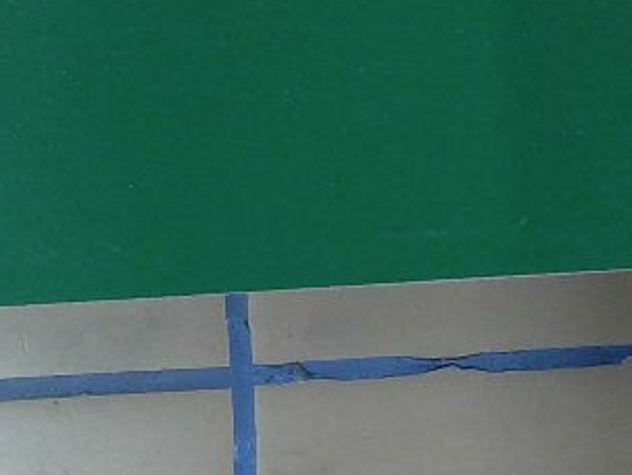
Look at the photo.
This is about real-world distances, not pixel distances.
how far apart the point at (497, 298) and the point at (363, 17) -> 14.9 centimetres
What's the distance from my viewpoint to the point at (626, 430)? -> 44.1 centimetres
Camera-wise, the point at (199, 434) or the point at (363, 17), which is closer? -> the point at (363, 17)
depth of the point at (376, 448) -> 43.3 centimetres
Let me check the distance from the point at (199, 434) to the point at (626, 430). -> 19.6 centimetres
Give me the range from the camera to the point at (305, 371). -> 42.6 centimetres
